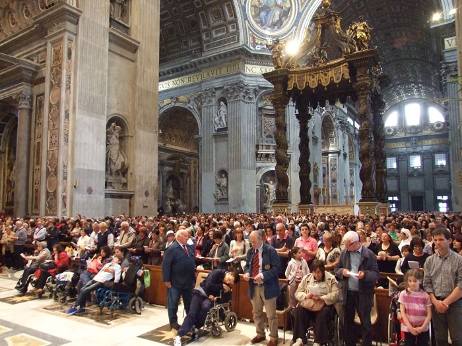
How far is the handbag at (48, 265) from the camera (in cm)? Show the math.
Opposite edges: (39, 268), (55, 263)
Real span ≈ 33.9 cm
Span in the image = sqrt((55 - 39)^2 + (268 - 263)^2) = 17 px
Focal length ≈ 400 px
Depth = focal length * real span / span in the image = 400 * 33.9 / 17 = 797.6 cm
